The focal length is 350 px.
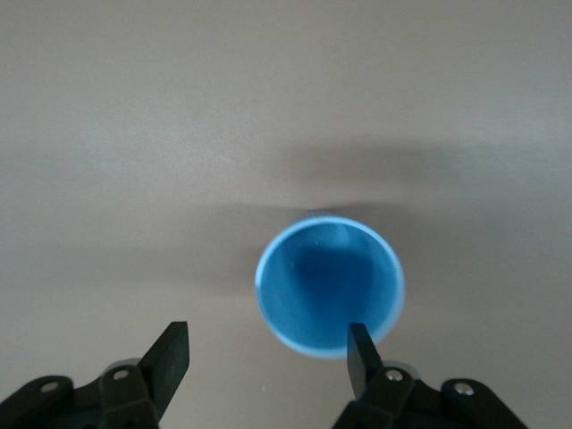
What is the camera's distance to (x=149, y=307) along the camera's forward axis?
0.965 ft

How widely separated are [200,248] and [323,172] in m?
0.116

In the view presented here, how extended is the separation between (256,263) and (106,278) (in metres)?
0.127

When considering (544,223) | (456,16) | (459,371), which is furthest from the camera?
(459,371)

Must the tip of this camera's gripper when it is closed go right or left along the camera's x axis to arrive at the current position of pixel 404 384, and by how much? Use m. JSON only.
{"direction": "right", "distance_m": 0.046}

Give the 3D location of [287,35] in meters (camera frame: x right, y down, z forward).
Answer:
(-0.001, -0.133, 0.250)

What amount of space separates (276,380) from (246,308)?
73 mm

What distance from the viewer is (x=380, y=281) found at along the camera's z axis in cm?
23.0

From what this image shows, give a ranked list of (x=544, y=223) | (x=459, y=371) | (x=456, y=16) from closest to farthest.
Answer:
(x=456, y=16), (x=544, y=223), (x=459, y=371)

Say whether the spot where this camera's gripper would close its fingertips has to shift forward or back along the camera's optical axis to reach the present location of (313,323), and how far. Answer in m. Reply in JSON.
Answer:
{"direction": "forward", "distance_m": 0.058}

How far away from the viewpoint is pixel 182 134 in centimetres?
26.5

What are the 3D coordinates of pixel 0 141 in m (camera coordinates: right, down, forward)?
(-0.226, -0.060, 0.269)

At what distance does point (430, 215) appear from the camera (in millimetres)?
273

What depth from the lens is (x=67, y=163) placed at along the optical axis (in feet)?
0.890

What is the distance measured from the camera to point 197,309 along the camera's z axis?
29.3cm

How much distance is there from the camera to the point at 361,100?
257 millimetres

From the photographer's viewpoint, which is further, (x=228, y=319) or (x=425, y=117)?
(x=228, y=319)

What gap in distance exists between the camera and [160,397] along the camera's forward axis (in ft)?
0.401

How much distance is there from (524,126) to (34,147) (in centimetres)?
37.7

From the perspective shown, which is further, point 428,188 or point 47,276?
point 47,276

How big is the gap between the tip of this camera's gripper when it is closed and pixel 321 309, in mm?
83

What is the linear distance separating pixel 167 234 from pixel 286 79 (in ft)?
0.503

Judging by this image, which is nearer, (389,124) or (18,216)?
(389,124)

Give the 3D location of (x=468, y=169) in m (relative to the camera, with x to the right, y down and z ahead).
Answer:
(0.139, -0.038, 0.265)

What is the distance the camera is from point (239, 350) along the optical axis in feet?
0.985

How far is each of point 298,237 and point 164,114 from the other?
0.456ft

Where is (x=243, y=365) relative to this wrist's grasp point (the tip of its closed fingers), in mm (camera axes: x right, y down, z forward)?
(-29, 67, 139)
